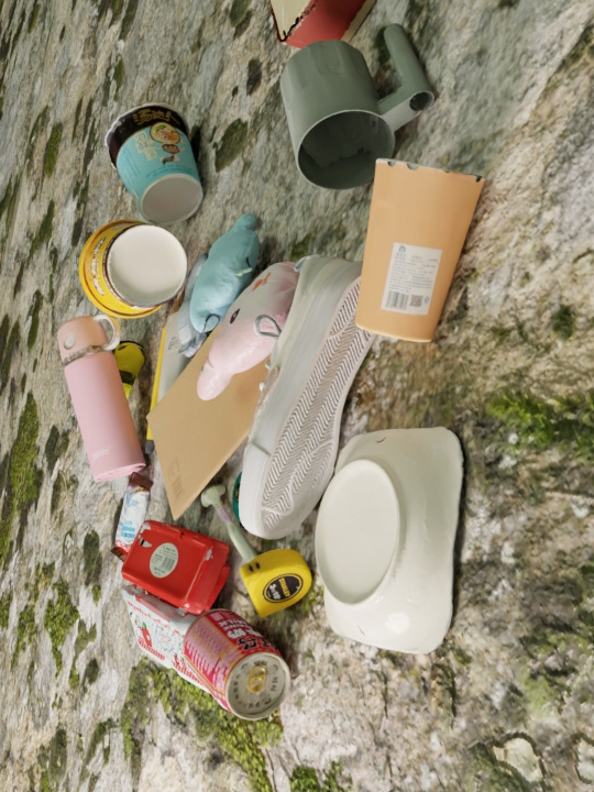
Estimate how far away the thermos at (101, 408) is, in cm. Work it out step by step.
Opposite edges: (82, 316), (116, 479)
Physical size across the line of sight ~ 20.2 cm
Size in the image = sqrt((116 - 82)**2 + (479 - 316)**2) = 167 px
Focal length ~ 1010 px
Distance from the camera = focal length * physical size / size in the image = 1010 * 20.2 / 167 = 122.2 cm
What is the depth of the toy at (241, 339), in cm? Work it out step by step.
Opposite edges: (295, 264), (202, 400)
Physical size across the line of sight ~ 15.4 cm
Size in the image = sqrt((295 - 202)**2 + (400 - 264)**2) = 165 px
Distance from the camera = focal length * physical size / size in the image = 1010 * 15.4 / 165 = 94.3 cm
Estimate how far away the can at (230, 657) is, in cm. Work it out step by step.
Opposite edges: (193, 623), (278, 708)
Physical size across the line of sight ~ 10.4 cm
Size in the image = sqrt((278 - 193)**2 + (708 - 623)**2) = 120 px
Distance from the camera = focal length * physical size / size in the image = 1010 * 10.4 / 120 = 87.5 cm
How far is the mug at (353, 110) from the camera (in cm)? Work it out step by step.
Opposite edges: (324, 40), (360, 186)
Physical size across the line of sight ~ 12.7 cm
Size in the image = sqrt((360 - 324)**2 + (186 - 40)**2) = 150 px
Distance from the camera = focal length * physical size / size in the image = 1010 * 12.7 / 150 = 85.5 cm
